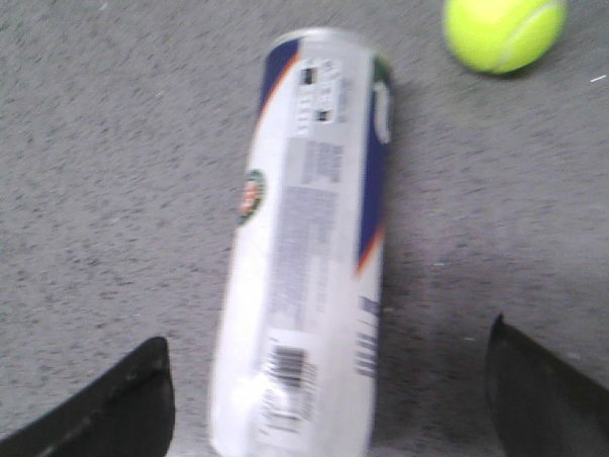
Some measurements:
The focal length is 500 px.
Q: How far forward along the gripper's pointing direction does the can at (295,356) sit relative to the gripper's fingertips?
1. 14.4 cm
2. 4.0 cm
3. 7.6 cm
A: 3
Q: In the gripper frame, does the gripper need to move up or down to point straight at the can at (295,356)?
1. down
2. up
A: 1
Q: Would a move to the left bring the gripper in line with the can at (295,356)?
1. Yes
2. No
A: 1
